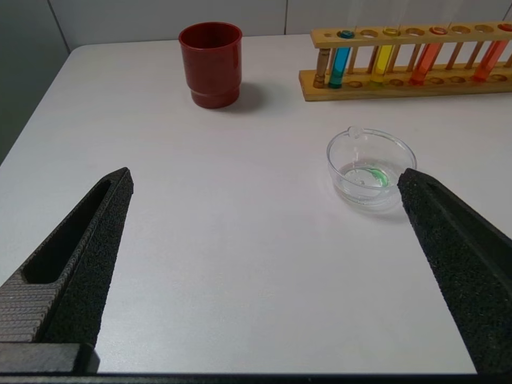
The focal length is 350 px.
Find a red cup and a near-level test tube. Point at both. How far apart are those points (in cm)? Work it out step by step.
Red cup: at (209, 39), depth: about 47.8 cm
Near-level test tube: at (510, 24), depth: about 43.7 cm
Gap in the image plane: about 38.9 cm
Depth gap = 47.8 - 43.7 = 4.1 cm
Total distance = sqrt(gap in the image plane^2 + depth gap^2) = sqrt(38.9^2 + 4.1^2) = 39.1 cm
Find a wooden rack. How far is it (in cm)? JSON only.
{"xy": [448, 79], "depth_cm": 49.0}
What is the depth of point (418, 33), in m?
0.440
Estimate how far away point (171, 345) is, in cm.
27.2
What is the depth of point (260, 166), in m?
0.402
